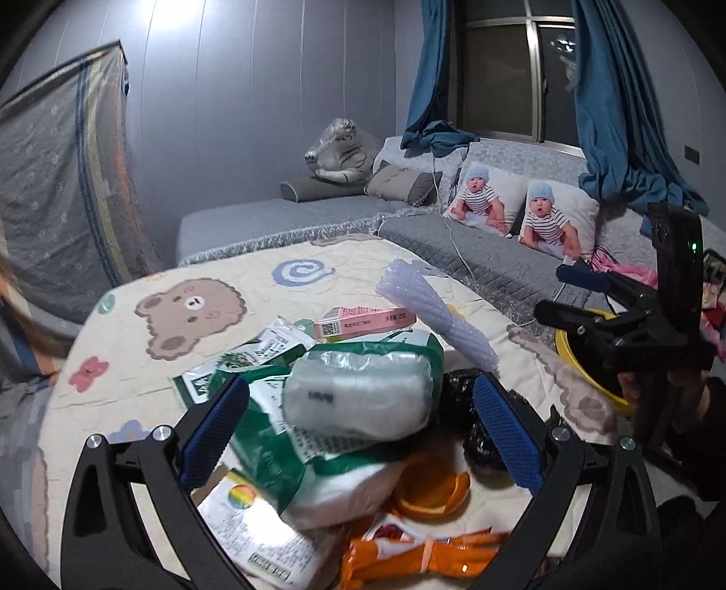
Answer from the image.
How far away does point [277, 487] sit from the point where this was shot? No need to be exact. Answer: 0.11 meters
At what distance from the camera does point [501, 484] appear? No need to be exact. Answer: 0.17 meters
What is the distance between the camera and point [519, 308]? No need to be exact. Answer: 0.83 meters
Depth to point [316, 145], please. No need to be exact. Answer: 1.73 meters
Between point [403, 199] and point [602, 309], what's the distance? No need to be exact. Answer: 1.33 meters
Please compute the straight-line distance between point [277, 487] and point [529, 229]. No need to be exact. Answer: 1.36 meters
